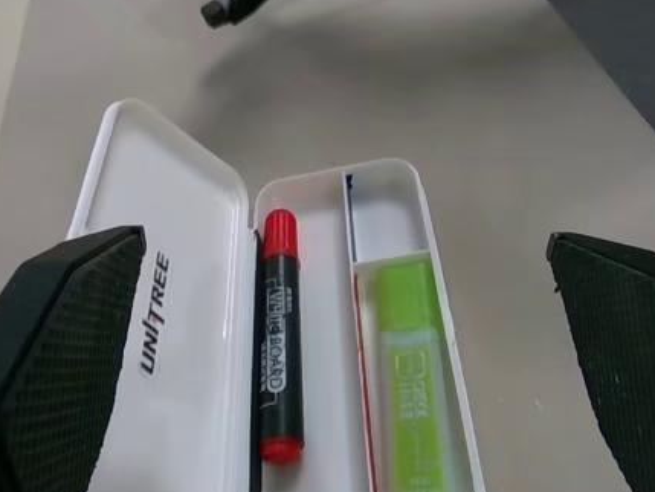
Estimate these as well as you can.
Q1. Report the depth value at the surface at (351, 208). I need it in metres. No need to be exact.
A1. The camera is 0.30 metres from the surface at (351, 208).

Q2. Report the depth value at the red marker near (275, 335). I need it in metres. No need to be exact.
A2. The camera is 0.25 metres from the red marker near (275, 335).

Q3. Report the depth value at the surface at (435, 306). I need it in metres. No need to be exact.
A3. The camera is 0.25 metres from the surface at (435, 306).

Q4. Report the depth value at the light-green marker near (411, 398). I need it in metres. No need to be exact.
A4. The camera is 0.23 metres from the light-green marker near (411, 398).

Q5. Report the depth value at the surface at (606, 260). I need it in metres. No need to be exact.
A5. The camera is 0.09 metres from the surface at (606, 260).

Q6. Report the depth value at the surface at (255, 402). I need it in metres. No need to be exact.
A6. The camera is 0.24 metres from the surface at (255, 402).

